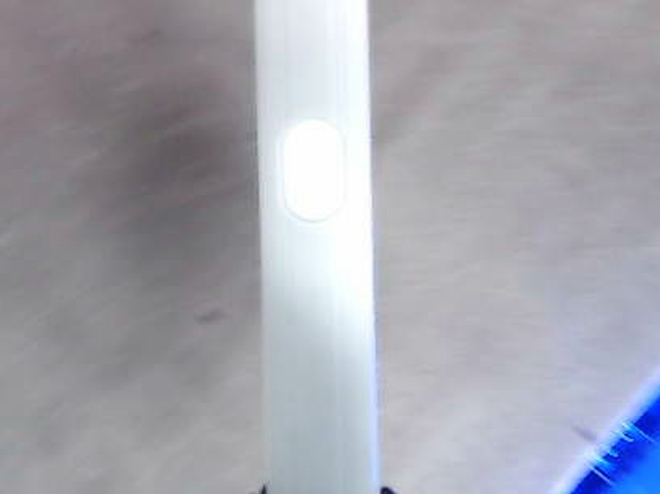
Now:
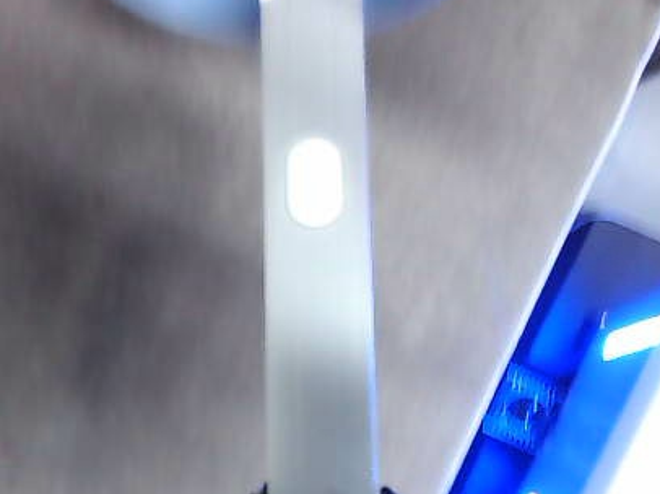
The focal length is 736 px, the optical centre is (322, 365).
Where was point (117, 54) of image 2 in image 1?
out of view
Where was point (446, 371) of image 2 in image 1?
out of view
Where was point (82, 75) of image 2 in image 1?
out of view
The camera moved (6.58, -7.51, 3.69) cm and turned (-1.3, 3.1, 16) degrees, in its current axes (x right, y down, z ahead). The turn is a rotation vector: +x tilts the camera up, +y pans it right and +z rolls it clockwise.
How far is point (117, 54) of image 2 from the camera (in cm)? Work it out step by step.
Match in image 1: out of view, so can't triangulate
Depth ≈ 26.0 cm
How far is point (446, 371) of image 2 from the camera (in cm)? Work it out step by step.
Match in image 1: out of view, so can't triangulate
Depth ≈ 25.4 cm
